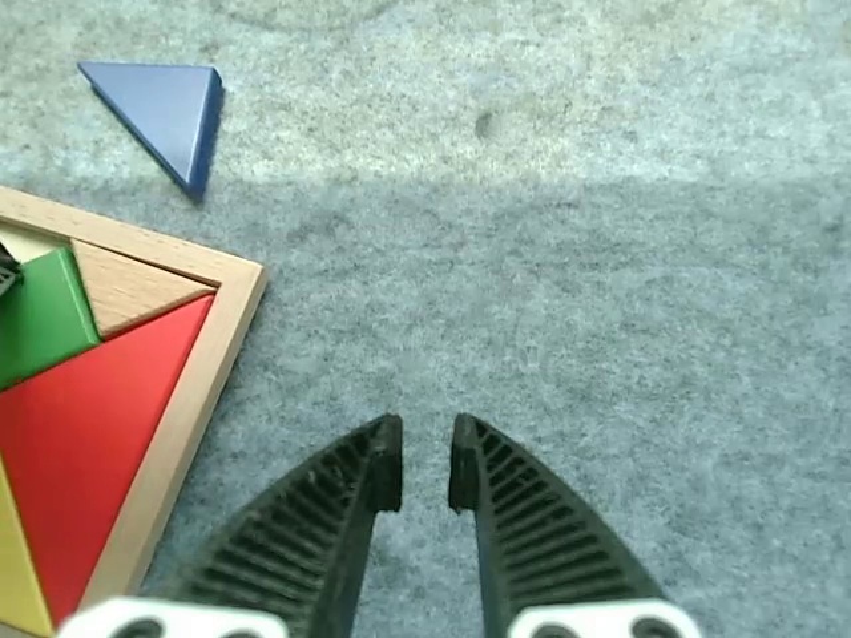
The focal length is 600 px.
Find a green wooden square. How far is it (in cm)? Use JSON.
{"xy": [45, 313], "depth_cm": 17.3}
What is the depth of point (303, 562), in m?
0.09
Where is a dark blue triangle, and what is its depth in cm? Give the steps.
Pixel: (169, 105)
Edges: (134, 136), (209, 68)
Apparent size = √((209 − 134)² + (136 − 68)²) = 101 px
Real size ≈ 3.3 cm
Depth = focal length × real size ÷ apparent size = 600 × 3.3 ÷ 101 = 19.6 cm
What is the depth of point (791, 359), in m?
0.18
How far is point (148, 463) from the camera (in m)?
0.16
